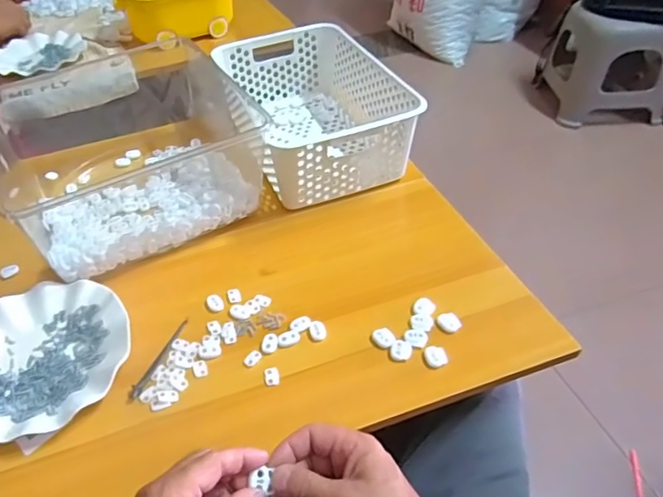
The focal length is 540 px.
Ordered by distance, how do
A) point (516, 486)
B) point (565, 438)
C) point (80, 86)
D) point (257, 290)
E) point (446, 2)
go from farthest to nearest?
point (446, 2) → point (565, 438) → point (80, 86) → point (257, 290) → point (516, 486)

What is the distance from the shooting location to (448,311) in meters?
0.582

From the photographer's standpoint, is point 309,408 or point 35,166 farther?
point 35,166

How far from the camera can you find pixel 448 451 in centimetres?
54.8

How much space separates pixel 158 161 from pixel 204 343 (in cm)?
35.1

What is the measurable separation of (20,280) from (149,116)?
681 mm

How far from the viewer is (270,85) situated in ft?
2.898

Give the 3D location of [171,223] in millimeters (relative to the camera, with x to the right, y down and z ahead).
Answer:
(-189, -29, 622)

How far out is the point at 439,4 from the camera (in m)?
1.942

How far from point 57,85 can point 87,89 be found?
0.054m

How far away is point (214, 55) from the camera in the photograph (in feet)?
2.637

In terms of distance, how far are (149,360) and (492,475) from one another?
1.153ft

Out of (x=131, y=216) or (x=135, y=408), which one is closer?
(x=135, y=408)

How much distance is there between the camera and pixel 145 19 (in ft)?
3.428

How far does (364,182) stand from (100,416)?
41.9cm

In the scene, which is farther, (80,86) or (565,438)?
(565,438)

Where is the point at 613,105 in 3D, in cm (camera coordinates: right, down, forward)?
(84.9, -43.5, 175.6)

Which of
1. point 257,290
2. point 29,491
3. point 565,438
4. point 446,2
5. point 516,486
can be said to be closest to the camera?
point 29,491

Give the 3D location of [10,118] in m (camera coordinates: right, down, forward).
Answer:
(-0.578, -0.235, 0.916)

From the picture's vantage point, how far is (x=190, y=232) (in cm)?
64.4

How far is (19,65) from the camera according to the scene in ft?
3.319

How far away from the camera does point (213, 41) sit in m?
1.081

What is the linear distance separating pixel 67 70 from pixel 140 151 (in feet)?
1.111
